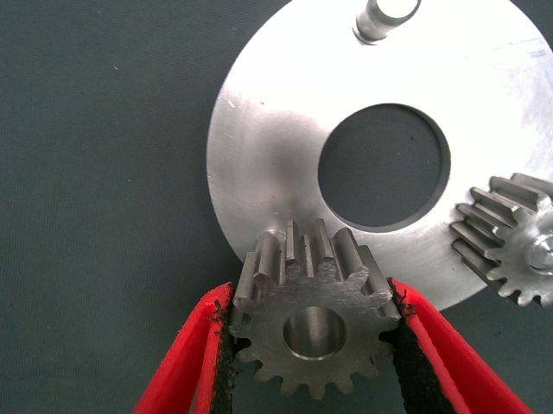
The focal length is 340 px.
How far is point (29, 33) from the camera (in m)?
0.114
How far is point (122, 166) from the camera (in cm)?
12.9
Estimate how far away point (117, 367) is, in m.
0.161
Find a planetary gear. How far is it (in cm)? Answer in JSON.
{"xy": [314, 304], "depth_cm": 7.8}
